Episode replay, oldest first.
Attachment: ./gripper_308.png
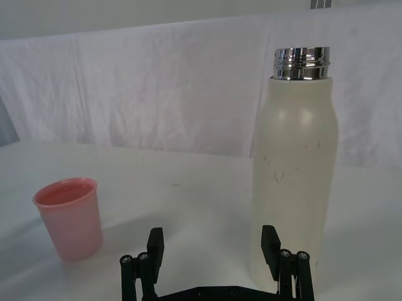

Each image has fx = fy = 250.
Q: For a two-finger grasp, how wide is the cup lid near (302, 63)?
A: 24mm
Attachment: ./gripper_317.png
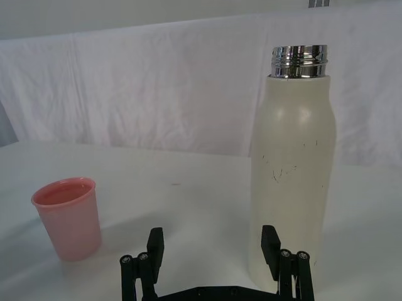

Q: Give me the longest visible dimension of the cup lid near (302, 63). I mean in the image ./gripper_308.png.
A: 40mm
